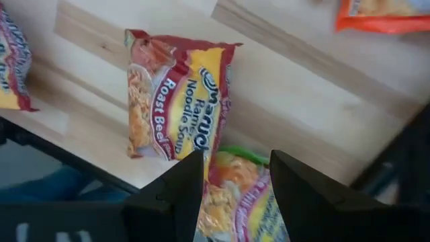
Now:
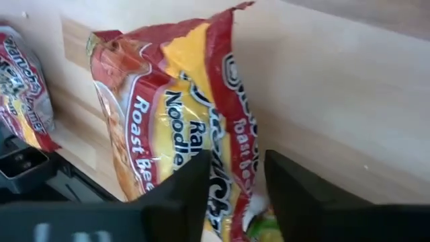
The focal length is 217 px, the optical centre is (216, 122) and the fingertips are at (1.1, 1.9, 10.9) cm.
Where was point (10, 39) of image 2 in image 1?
[4, 7]
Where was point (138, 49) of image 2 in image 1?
[169, 49]
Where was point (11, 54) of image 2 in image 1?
[6, 21]
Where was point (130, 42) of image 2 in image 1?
[161, 44]
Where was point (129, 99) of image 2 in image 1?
[160, 79]
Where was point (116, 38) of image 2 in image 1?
[148, 38]
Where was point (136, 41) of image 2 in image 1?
[166, 44]
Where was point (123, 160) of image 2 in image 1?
[144, 116]
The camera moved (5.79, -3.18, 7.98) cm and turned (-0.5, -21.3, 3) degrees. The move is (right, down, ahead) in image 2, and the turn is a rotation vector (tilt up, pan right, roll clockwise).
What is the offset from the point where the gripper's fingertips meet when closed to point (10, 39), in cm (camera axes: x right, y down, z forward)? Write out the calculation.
Match in image 1: (4, 7)
Lens distortion: small
Corrected for the turn = (4, 7) rotated by (0.5, 21.3, -3) degrees = (119, 38)
Parallax in x = 119 - 10 = 109 px
Pixels from centre = 119 - 216 = -97 px
Depth = (focal length * move right - pixels from centre * move ahead) / parallax = (217 * 5.79 - (-97) * 7.98) / 109 = (1256.43 - (-774.06)) / 109 = 2030.49 / 109 = 18.6 cm
Right of the camera ~ -17.9 cm
Down from the camera ~ -7.2 cm
From the fingertips = (right, down, depth) - fingertips = (-17.9, -7.2, 18.6) - (1.1, 1.9, 10.9) = (-19.0, -9.1, 7.7) cm
Between the fingers? no
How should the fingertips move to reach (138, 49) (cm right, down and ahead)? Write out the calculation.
Match in image 1: (169, 49)
Lens distortion: small
Corrected for the turn = (169, 49) rotated by (0.5, 21.3, -3) degrees = (247, 48)
Parallax in x = 247 - 138 = 109 px
Pixels from centre = 247 - 216 = 31 px
Depth = (focal length * move right - pixels from centre * move ahead) / parallax = (217 * 5.79 - 31 * 7.98) / 109 = (1256.43 - 247.38) / 109 = 1009.05 / 109 = 9.3 cm
Right of the camera = (x - centre x) * depth / focal length = (138 - 216) * 9.3 / 217 = -3.3 cm
Down from the camera = (y - centre y) * depth / focal length = (49 - 122) * 9.3 / 217 = -3.1 cm
From the fingertips = (right, down, depth) - fingertips = (-3.3, -3.1, 9.3) - (1.1, 1.9, 10.9) = (-4.4, -5.0, -1.6) cm
Between the fingers? no
